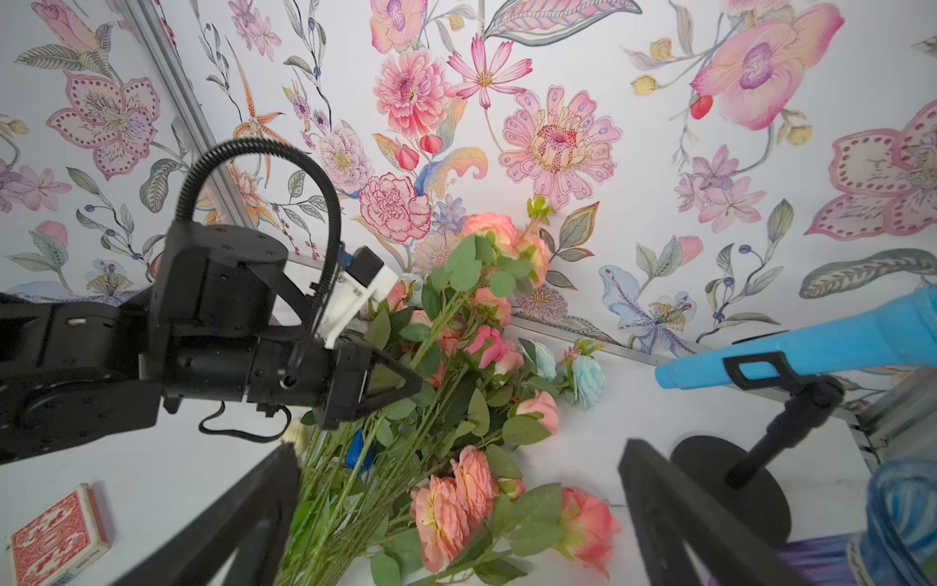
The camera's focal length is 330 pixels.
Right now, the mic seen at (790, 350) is 0.317 m from the gripper tips.
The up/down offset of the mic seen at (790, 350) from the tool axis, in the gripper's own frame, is 0.077 m down.
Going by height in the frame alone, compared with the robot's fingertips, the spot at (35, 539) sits lower.
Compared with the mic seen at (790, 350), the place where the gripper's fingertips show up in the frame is lower.
